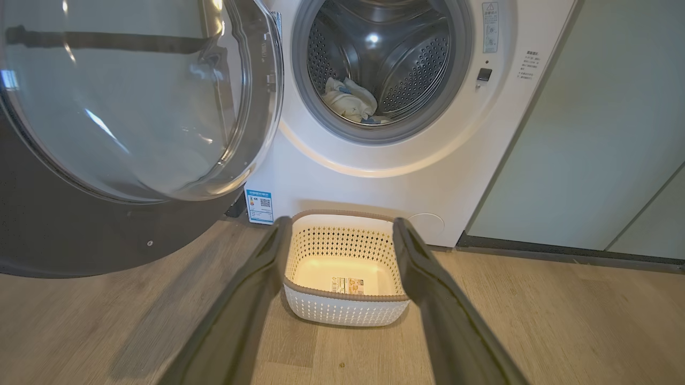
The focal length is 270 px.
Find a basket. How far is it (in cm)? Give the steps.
Position in the image: (341, 282)
Opposite edges: (343, 324), (352, 212)
Span in pixels = √((352 - 343)² + (324 - 212)²) = 112 px
Real span ≈ 25.4 cm
Depth = focal length · real span / span in pixels = 270 · 25.4 / 112 = 61.2 cm
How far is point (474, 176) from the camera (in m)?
0.626
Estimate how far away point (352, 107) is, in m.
0.723
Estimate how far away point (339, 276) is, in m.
0.680
